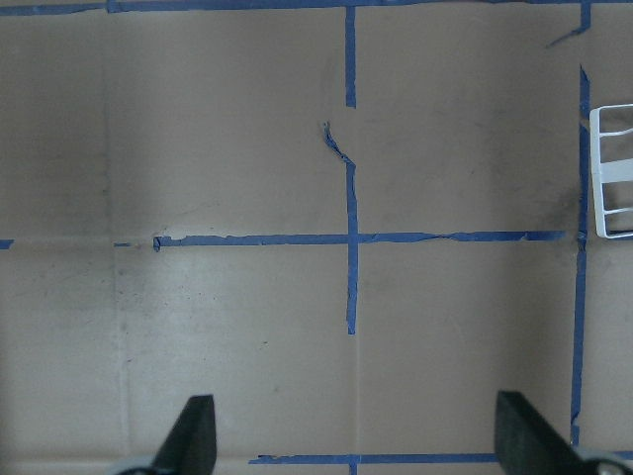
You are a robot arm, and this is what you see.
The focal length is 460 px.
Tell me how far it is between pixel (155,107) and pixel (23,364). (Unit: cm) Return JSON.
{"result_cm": 31.0}

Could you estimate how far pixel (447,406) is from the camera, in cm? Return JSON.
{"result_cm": 48.7}

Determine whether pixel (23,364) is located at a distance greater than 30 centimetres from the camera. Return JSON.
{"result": true}

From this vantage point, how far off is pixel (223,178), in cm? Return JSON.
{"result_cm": 47.1}

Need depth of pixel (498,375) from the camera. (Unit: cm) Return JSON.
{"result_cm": 48.4}

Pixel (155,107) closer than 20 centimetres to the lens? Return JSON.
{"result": false}

